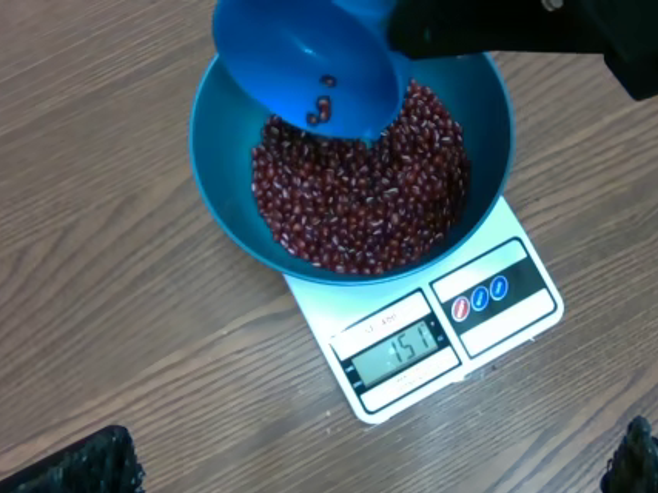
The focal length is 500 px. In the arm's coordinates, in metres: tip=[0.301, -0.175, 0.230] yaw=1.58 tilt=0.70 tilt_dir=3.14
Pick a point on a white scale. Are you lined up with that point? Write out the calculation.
White scale: pixel (413, 330)
Spot straight below the gripper: (376, 418)
Offset right in the image ≈ 0.023 m
Offset up in the image ≈ 0.054 m
Image right, in the arm's axes = (cos(yaw), sin(yaw)) = (cos(1.58), sin(1.58)) = (-0.009, 1.000)
Image up, in the arm's axes = (-sin(yaw), cos(yaw)) = (-1.000, -0.009)
Move = offset right · image right + offset up · image up = 0.023 · (-0.009, 1.000) + 0.054 · (-1.000, -0.009) = (-0.054, 0.023) m
New position = tip + move = (0.301, -0.175) + (-0.054, 0.023) = (0.247, -0.152) m
Length of the move = √((-0.054)² + 0.023²) = 0.059 m
Lined up (within 0.02 m)? 0.059 ≥ 0.02, so no
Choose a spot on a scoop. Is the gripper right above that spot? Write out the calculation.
Scoop: pixel (307, 56)
Spot straight below the gripper: (376, 418)
Offset right in the image ≈ -0.033 m
Offset up in the image ≈ 0.164 m
Image right, in the arm's axes = (cos(yaw), sin(yaw)) = (cos(1.58), sin(1.58)) = (-0.009, 1.000)
Image up, in the arm's axes = (-sin(yaw), cos(yaw)) = (-1.000, -0.009)
Move = offset right · image right + offset up · image up = -0.033 · (-0.009, 1.000) + 0.164 · (-1.000, -0.009) = (-0.164, -0.034) m
New position = tip + move = (0.301, -0.175) + (-0.164, -0.034) = (0.137, -0.209) m
Length of the move = √((-0.164)² + (-0.034)²) = 0.167 m
Lined up (within 0.02 m)? 0.167 ≥ 0.02, so no
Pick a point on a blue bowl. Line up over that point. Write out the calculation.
Blue bowl: pixel (464, 79)
Spot straight below the gripper: (376, 418)
Offset right in the image ≈ 0.051 m
Offset up in the image ≈ 0.193 m
Image right, in the arm's axes = (cos(yaw), sin(yaw)) = (cos(1.58), sin(1.58)) = (-0.009, 1.000)
Image up, in the arm's axes = (-sin(yaw), cos(yaw)) = (-1.000, -0.009)
Move = offset right · image right + offset up · image up = 0.051 · (-0.009, 1.000) + 0.193 · (-1.000, -0.009) = (-0.193, 0.049) m
New position = tip + move = (0.301, -0.175) + (-0.193, 0.049) = (0.108, -0.126) m
Length of the move = √((-0.193)² + 0.049²) = 0.199 m
Lined up before the move (within 0.02 m)? 0.199 ≥ 0.02, so no
